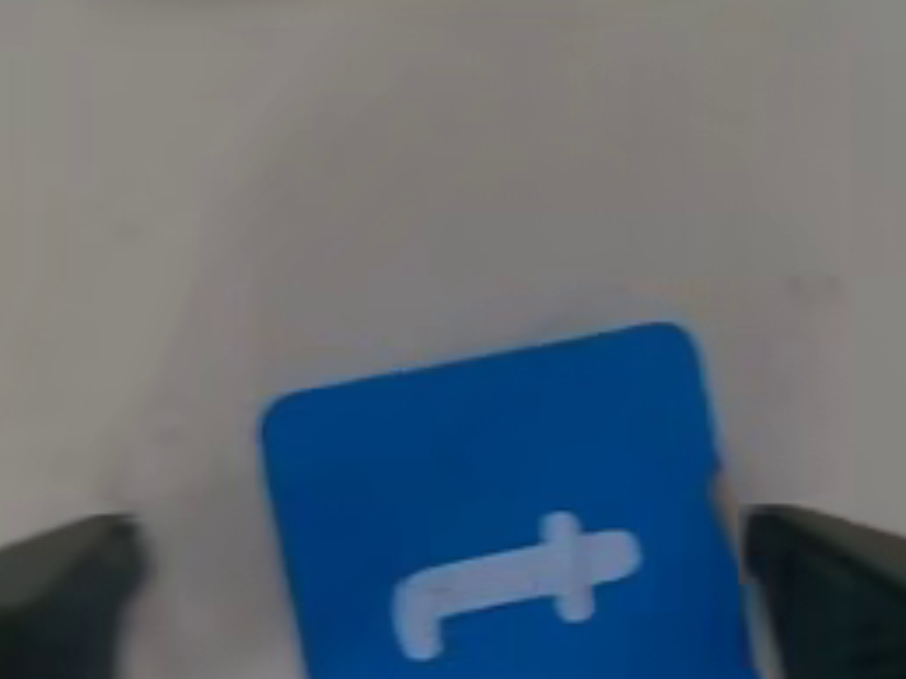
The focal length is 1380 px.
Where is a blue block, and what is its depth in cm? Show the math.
Pixel: (498, 530)
Edges: (299, 623), (724, 538)
Span in pixels = √((724 - 299)² + (623 - 538)²) = 433 px
Actual span ≈ 3.2 cm
Depth = focal length × actual span / span in pixels = 1380 × 3.2 / 433 = 10.2 cm
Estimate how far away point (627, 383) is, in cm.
10.1
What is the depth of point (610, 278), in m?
0.113
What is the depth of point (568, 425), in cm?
10.1
